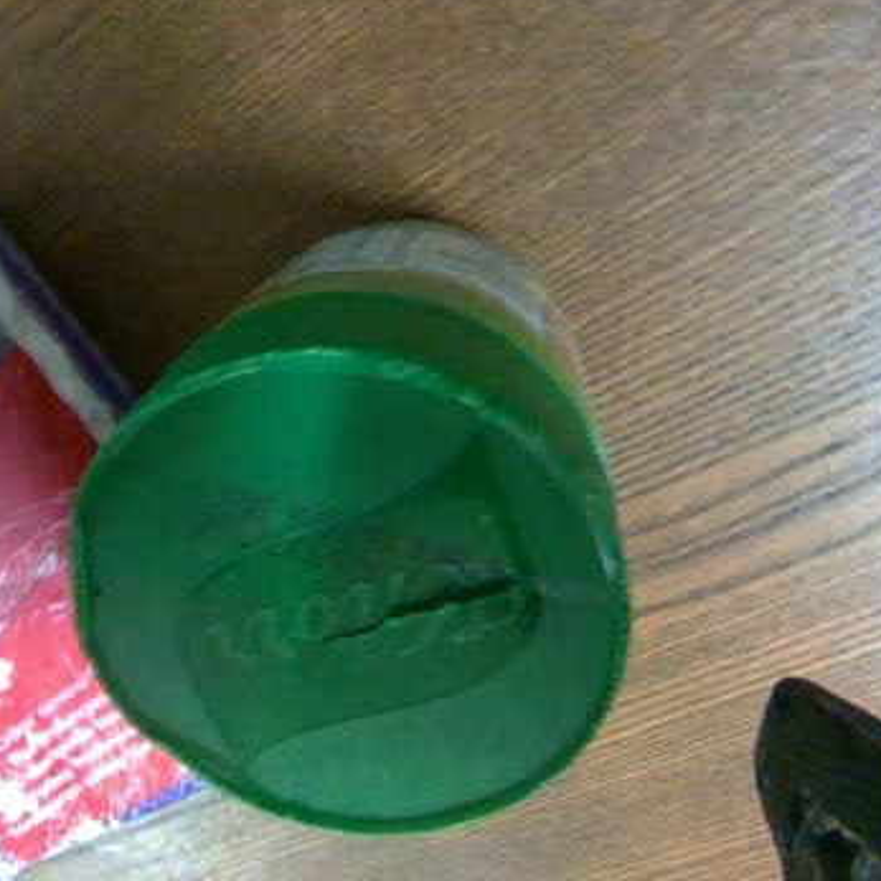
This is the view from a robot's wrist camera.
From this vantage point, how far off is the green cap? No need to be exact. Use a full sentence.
In this image, the depth of the green cap is roughly 9 cm.
